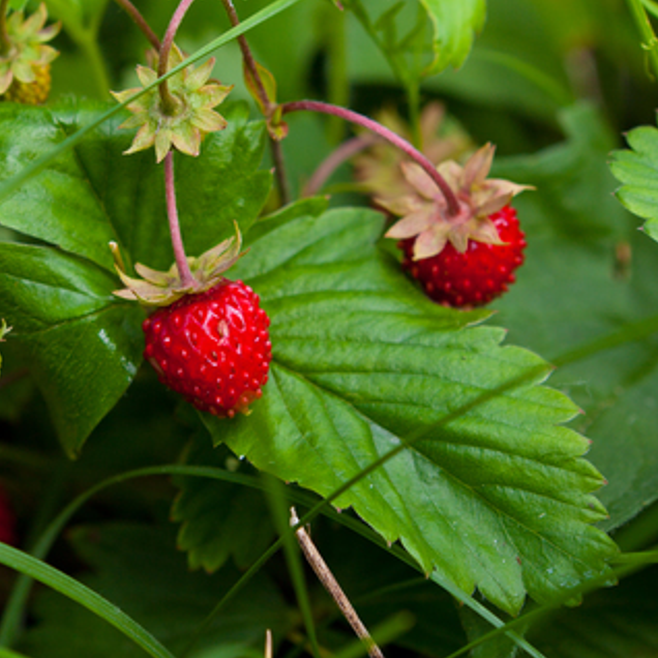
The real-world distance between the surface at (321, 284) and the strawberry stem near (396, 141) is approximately 2 cm.
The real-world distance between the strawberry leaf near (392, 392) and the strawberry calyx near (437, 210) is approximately 2 cm.
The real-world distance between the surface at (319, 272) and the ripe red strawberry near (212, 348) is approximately 2 cm.
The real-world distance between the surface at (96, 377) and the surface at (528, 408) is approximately 5 cm.
